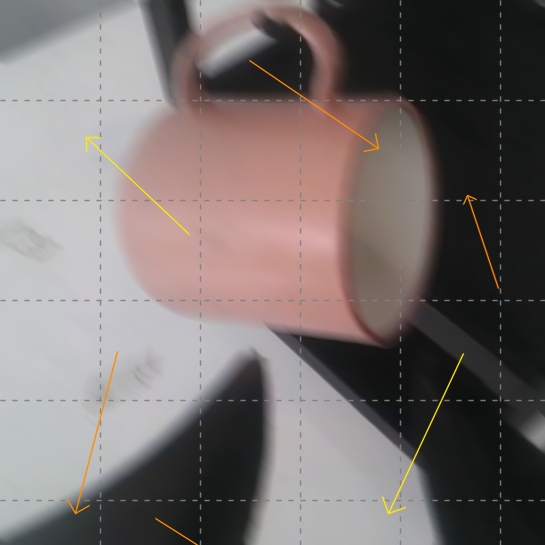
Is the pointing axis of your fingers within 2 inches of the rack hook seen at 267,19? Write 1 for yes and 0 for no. 0
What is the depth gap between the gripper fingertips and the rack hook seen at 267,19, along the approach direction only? approximately 2.8 inches
